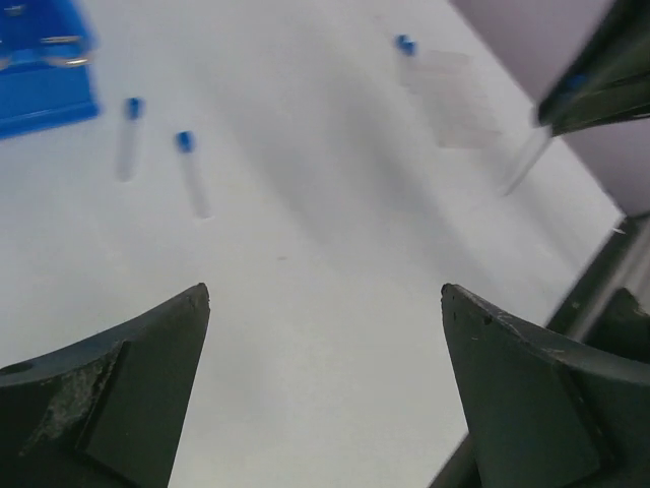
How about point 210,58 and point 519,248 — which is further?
point 519,248

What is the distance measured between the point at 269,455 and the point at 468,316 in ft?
0.86

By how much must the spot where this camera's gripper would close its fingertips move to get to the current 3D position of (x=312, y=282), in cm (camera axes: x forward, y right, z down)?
(23.5, -1.4, 1.6)

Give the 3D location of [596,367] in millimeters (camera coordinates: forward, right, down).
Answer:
(71, 49, 22)

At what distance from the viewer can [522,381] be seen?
0.284 feet

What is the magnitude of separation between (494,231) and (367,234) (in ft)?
0.61

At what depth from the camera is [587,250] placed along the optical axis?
22.17 inches

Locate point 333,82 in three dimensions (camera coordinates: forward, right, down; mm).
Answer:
(488, 6, -203)

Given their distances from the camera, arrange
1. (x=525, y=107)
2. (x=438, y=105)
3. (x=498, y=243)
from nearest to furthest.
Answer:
(x=498, y=243)
(x=438, y=105)
(x=525, y=107)

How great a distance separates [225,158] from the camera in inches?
15.58

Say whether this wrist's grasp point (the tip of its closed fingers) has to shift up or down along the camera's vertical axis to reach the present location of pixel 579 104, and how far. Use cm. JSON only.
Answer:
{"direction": "up", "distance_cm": 10.3}

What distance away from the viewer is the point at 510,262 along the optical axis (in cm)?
49.5

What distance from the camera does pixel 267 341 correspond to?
0.35 metres

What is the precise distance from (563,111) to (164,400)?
10.24 inches

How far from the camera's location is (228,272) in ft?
1.17

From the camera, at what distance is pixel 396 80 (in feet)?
1.75

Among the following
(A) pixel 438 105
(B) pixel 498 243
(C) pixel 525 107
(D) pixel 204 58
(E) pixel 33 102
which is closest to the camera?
(E) pixel 33 102

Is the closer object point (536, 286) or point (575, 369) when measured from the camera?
point (575, 369)

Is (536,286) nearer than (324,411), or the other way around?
(324,411)

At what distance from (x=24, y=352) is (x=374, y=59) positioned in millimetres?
498

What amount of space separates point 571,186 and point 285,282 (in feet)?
1.59

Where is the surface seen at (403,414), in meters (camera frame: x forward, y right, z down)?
(0.372, 0.071, 0.157)

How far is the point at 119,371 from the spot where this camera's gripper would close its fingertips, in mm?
78

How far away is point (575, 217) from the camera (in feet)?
1.90

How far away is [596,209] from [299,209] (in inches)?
19.16

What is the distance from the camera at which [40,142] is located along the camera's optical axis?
33.4cm

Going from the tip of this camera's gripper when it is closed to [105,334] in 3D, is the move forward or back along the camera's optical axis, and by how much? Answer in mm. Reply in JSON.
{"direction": "back", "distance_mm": 52}
